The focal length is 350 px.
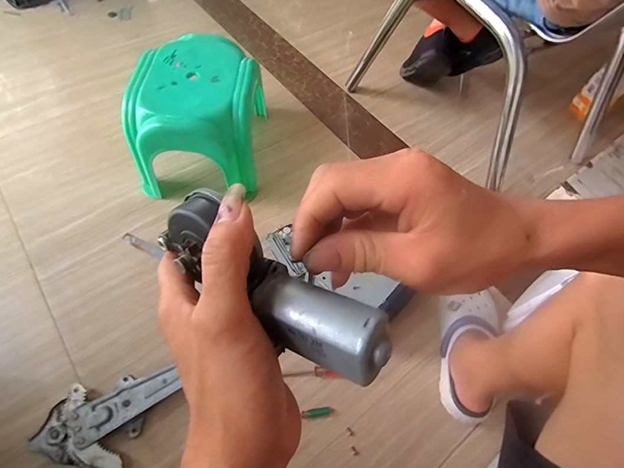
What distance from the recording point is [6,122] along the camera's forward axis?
94.7 cm

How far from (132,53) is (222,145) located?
65.7 centimetres

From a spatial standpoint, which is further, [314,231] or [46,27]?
[46,27]

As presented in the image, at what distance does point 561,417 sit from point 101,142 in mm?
1080

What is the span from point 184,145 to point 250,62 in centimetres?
26.3

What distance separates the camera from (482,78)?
133.4 centimetres

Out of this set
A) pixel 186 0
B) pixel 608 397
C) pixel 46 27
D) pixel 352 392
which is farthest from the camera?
pixel 186 0

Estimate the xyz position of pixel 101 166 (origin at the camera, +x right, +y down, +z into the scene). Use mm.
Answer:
(-543, -174, 896)

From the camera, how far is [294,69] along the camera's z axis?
1.150 m

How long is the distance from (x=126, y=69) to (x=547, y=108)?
52.85 inches

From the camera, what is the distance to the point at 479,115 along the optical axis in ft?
3.763

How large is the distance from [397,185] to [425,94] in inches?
42.52

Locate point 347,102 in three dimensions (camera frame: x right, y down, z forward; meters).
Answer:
(0.111, -0.408, 1.081)

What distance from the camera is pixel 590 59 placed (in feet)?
3.839

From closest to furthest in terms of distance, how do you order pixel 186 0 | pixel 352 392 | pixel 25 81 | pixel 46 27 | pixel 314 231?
pixel 314 231 < pixel 352 392 < pixel 25 81 < pixel 46 27 < pixel 186 0

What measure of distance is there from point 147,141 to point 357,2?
3.274ft

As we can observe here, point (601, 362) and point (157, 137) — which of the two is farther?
point (157, 137)

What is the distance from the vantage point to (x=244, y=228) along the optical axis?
6.88 inches

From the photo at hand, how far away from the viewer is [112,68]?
1.045 metres

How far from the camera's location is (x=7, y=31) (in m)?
1.162

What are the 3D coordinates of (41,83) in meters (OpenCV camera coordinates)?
(-0.802, -0.445, 1.033)

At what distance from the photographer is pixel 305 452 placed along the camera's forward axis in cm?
63.7

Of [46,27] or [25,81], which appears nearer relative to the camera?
[25,81]
